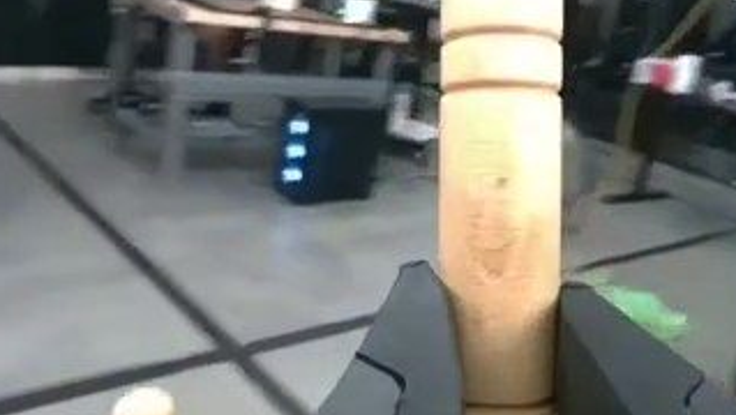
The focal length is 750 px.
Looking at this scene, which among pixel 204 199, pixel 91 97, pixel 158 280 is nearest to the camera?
pixel 158 280

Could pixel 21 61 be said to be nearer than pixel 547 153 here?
No

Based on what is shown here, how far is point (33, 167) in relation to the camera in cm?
354.0

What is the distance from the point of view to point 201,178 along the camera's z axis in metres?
3.784

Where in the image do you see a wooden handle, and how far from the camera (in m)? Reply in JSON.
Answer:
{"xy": [501, 116], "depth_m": 0.093}

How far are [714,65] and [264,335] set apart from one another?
11.811ft

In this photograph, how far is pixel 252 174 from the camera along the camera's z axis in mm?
3949

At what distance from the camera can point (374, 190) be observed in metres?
4.043

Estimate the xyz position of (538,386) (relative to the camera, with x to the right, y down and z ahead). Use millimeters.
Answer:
(22, 23, 94)

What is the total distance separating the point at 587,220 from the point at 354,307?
1.968 m

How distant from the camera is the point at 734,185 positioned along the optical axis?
15.722ft

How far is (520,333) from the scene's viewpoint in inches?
3.69

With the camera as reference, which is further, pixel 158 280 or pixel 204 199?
pixel 204 199

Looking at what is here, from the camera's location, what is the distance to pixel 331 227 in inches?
134.83

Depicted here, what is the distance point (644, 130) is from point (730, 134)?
568 mm

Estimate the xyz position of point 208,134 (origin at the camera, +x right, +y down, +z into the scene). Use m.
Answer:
(-0.723, -0.338, 3.594)

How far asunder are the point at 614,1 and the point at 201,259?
3.718 m

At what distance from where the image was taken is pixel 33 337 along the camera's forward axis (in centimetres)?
227.2
